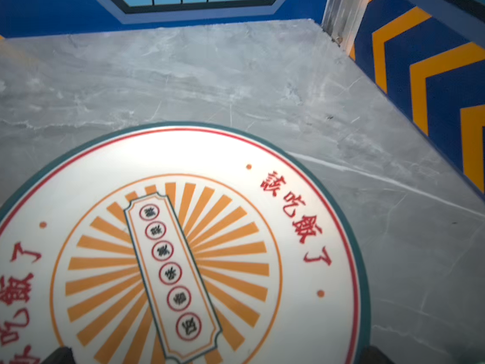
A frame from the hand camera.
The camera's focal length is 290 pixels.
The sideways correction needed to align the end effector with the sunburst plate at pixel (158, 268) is 0.029 m to the left.
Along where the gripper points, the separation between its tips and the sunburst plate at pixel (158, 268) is 0.052 m.
